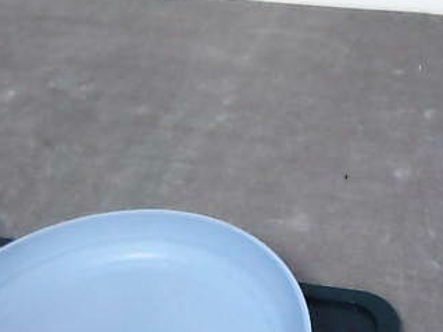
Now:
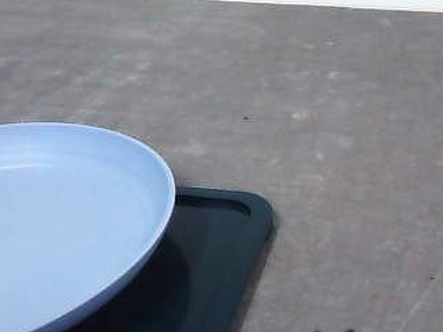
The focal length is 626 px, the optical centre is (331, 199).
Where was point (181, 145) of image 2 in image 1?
[285, 215]
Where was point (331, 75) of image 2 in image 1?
[427, 115]
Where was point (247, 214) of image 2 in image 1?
[373, 324]
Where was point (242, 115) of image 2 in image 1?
[342, 173]
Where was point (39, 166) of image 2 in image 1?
[153, 256]
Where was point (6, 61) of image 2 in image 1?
[87, 93]
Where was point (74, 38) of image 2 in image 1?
[151, 58]
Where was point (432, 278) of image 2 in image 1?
out of view
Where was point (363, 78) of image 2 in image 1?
out of view
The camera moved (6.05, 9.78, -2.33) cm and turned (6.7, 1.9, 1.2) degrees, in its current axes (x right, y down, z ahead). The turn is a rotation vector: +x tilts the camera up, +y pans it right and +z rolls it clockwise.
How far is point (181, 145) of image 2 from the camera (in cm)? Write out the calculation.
Match in image 1: (285, 215)
Lens distortion: small
Without the rotation = (285, 215) rotated by (-6.7, -1.9, -1.2) degrees = (265, 290)
Disparity in y = 290 − 145 = 145 px
Pixels from centre = 290 − 199 = 91 px
Depth = (focal length × move down − pixels from centre × move ahead) / disparity = (626 × 9.78 − 91 × (-2.33)) / 145 = (6122.28 − (-212.03)) / 145 = 6334.31 / 145 = 43.7 cm
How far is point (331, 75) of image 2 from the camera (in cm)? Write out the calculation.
Match in image 1: (427, 115)
Lens distortion: small
Without the rotation = (427, 115) rotated by (-6.7, -1.9, -1.2) degrees = (404, 187)
Disparity in y = 187 − 75 = 112 px
Pixels from centre = 187 − 199 = -12 px
Depth = (focal length × move down − pixels from centre × move ahead) / disparity = (626 × 9.78 − (-12) × (-2.33)) / 112 = (6122.28 − 27.96) / 112 = 6094.32 / 112 = 54.4 cm
